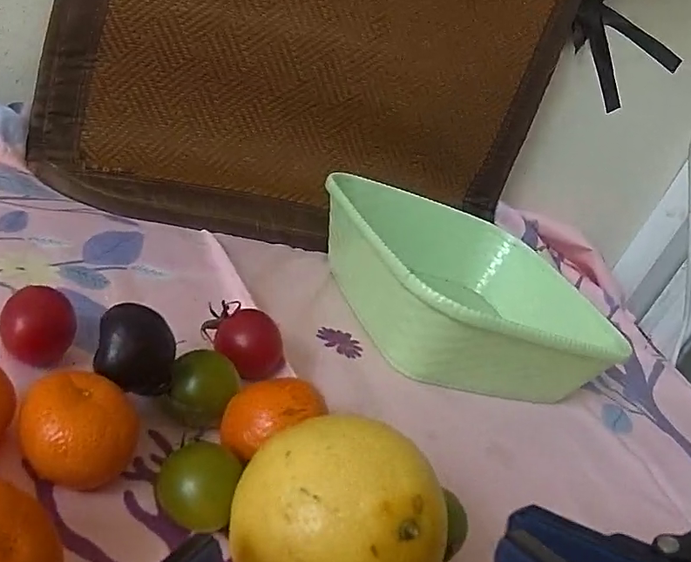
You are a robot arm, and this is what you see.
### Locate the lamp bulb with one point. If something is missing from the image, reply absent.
absent

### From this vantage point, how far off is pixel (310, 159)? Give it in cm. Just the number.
48.7

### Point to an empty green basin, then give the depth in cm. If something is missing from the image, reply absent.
(476, 319), 29.5 cm

